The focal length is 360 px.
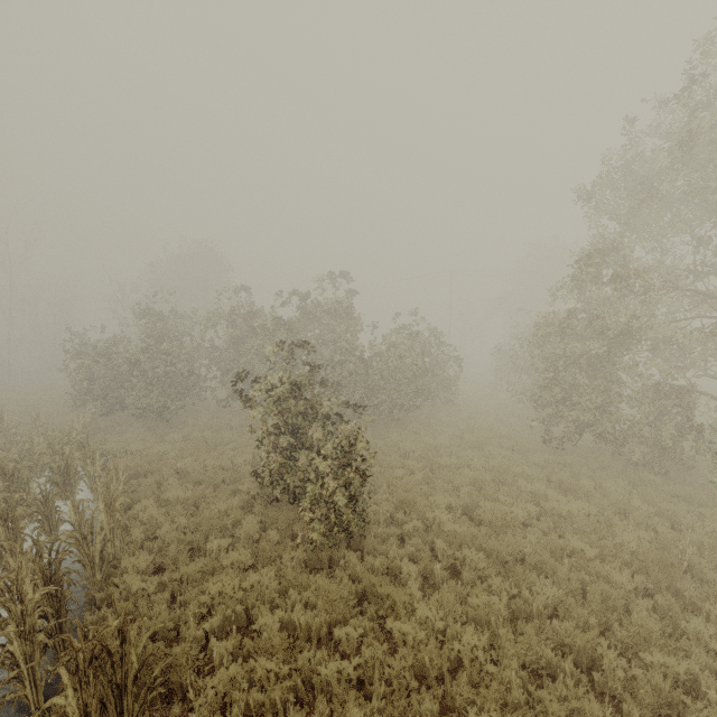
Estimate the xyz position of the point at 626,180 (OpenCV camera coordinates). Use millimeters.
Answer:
(9016, -5967, 12047)

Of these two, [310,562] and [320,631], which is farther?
[310,562]

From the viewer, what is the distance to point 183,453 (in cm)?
1286

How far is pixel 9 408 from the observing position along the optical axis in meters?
21.0

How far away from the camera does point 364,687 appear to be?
16.5 ft

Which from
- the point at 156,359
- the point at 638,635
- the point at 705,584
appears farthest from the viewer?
the point at 156,359

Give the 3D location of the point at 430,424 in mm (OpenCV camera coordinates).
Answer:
(3427, 3108, 17000)

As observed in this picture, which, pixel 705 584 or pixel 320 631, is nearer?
pixel 320 631

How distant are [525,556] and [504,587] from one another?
1.25 m

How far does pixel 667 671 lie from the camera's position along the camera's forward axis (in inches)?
192

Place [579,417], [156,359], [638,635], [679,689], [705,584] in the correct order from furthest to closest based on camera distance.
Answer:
[156,359], [579,417], [705,584], [638,635], [679,689]

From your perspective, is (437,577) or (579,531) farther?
(579,531)

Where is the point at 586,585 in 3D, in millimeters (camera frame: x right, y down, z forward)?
(4357, 4336, 6852)

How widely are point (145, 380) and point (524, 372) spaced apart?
2015 centimetres

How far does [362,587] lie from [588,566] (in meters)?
4.64

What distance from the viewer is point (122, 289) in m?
27.6

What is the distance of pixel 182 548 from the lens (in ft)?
24.6

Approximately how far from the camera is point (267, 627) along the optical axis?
5793mm

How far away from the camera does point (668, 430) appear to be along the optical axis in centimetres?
1098

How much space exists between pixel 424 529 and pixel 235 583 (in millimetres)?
4680

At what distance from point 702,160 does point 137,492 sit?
57.8 feet

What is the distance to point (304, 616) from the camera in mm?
5793
